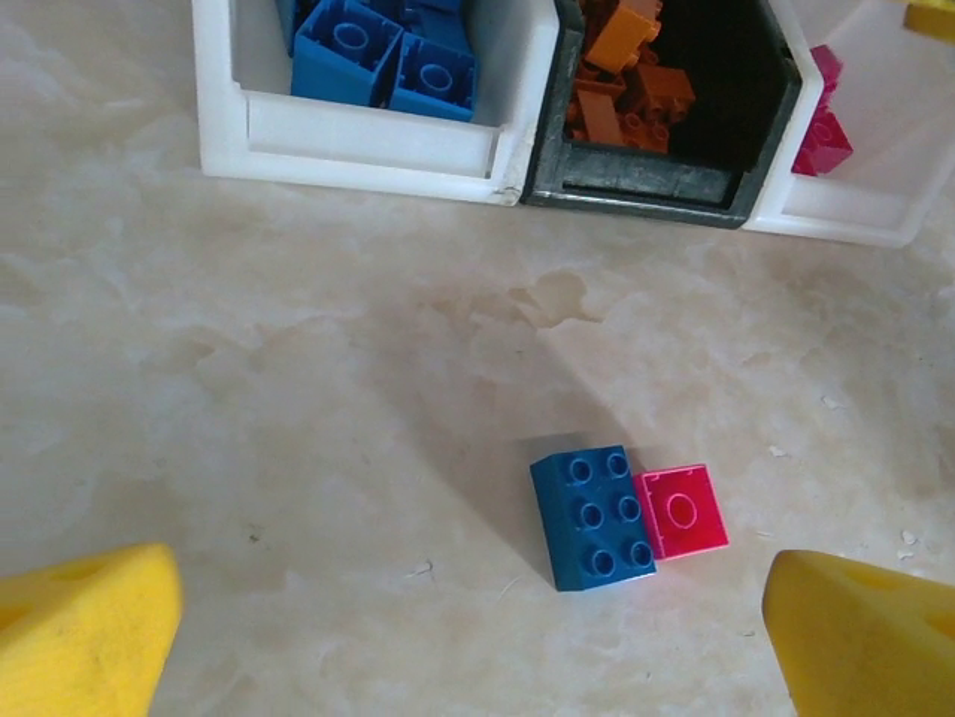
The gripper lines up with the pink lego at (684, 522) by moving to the right.
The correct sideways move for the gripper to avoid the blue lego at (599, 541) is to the left.
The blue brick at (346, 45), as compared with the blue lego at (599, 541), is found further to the left in the image.
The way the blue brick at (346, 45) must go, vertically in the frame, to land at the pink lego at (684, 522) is down.
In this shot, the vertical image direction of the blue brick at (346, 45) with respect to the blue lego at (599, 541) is up.
